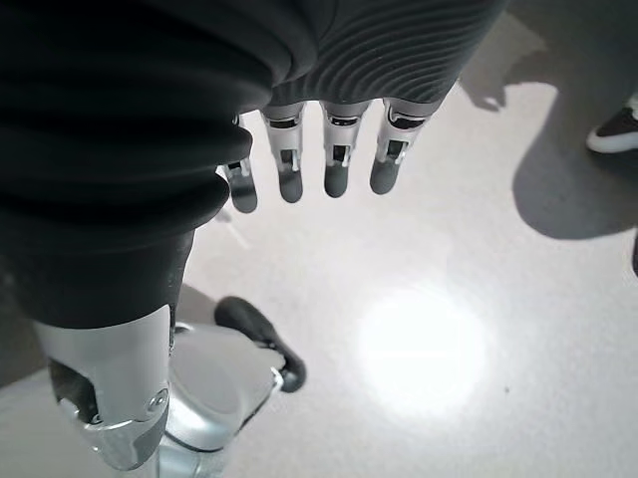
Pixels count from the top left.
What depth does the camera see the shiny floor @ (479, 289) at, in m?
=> 0.577 meters
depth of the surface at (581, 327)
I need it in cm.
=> 56.8 centimeters
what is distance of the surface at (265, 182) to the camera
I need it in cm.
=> 61.5 centimeters
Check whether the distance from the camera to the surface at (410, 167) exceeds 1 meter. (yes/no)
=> No
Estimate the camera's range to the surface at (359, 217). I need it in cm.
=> 60.0 centimeters
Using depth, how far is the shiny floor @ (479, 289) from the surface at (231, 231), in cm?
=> 48.2 centimeters
